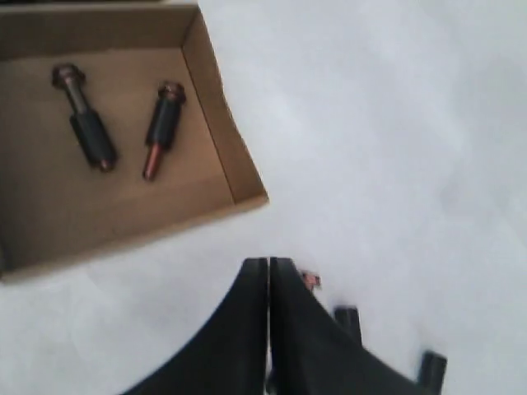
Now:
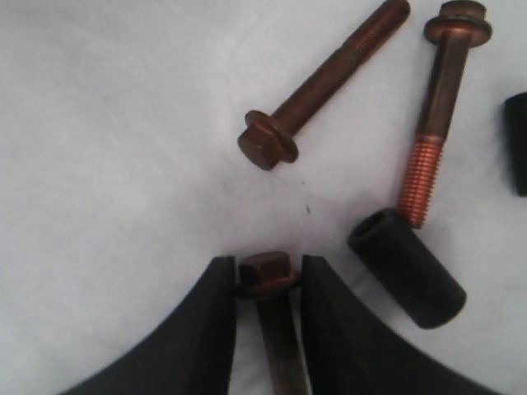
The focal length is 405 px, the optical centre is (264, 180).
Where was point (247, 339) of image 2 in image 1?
out of view
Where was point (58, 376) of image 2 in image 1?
out of view
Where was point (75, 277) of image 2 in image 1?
out of view
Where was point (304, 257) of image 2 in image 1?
on the gripper
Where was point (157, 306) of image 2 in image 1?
out of view
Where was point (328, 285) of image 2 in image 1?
on the gripper
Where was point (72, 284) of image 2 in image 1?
out of view
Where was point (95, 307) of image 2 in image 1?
out of view
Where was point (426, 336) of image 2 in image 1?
out of view
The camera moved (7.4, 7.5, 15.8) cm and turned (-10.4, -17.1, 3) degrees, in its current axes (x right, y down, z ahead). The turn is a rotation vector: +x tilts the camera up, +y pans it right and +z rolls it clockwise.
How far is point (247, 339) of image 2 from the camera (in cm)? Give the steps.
Match in image 1: out of view, so can't triangulate
Depth by eye ≈ 12.4 cm
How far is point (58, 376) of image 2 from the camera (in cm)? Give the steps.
Match in image 1: out of view, so can't triangulate
Depth by eye ≈ 11.7 cm
